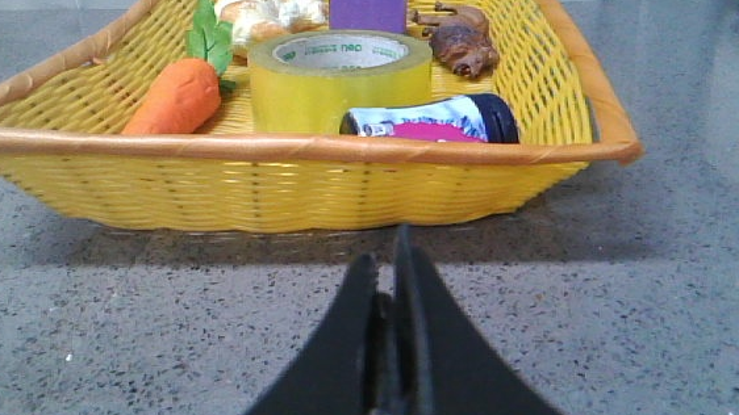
If the brown toy stays put, which way does the toy carrot go to reach it, right or left?
right
Tell me: which way should the gripper move sideways to avoid the yellow basket at pixel x=291, y=170, left or right?
right
Given that the toy carrot won't move, must the dark bottle go left or right to reach it?
left
right or left: gripper position relative to the tape in the photo?
right
In image coordinates, must the brown toy move up or down to reach the dark bottle?
down
